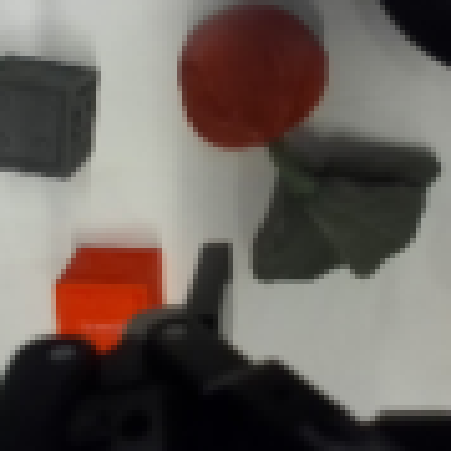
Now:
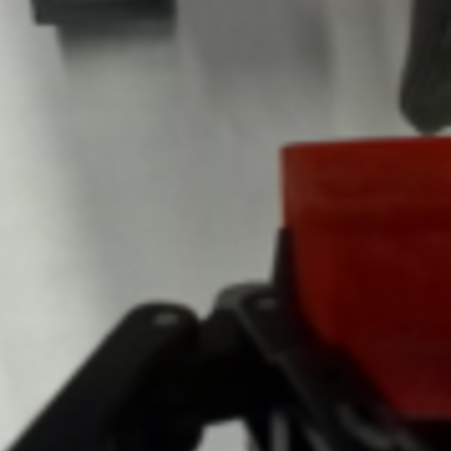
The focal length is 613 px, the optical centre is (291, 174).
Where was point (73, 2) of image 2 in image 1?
[0, 155]
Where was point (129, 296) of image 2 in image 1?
[18, 342]
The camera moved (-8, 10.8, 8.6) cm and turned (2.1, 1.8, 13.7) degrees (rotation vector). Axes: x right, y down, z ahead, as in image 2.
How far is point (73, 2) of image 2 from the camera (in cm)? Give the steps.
Match in image 1: (0, 155)
Lens distortion: small
With the camera's turn undone = (0, 155) rotated by (-2.1, -1.8, -13.7) degrees = (-18, 250)
Shift in y = 250 − 2 = 248 px
Pixels from centre = 250 − 174 = 76 px
Depth = (focal length × move down − pixels from centre × move ahead) / shift = (613 × 10.8 − 76 × 8.6) / 248 = (6620.4 − 653.6) / 248 = 5966.8 / 248 = 24.1 cm
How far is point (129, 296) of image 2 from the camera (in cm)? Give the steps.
Match in image 1: (18, 342)
Lens distortion: small
With the camera's turn undone = (18, 342) rotated by (-2.1, -1.8, -13.7) degrees = (43, 433)
Shift in y = 433 − 296 = 137 px
Pixels from centre = 433 − 174 = 259 px
Depth = (focal length × move down − pixels from centre × move ahead) / shift = (613 × 10.8 − 259 × 8.6) / 137 = (6620.4 − 2227.4) / 137 = 4393 / 137 = 32.1 cm
